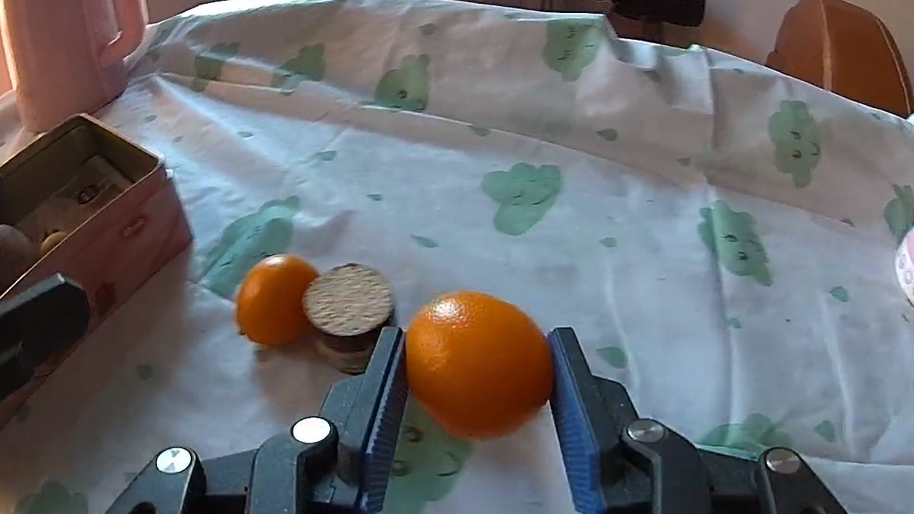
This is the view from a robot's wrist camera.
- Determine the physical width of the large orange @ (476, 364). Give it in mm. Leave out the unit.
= 34
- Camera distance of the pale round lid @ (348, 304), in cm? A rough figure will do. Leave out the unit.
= 16
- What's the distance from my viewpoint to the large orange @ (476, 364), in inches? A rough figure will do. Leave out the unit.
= 4
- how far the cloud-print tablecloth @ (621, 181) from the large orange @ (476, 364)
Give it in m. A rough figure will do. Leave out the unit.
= 0.20
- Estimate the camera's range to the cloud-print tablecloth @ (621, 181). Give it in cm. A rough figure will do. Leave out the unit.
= 27
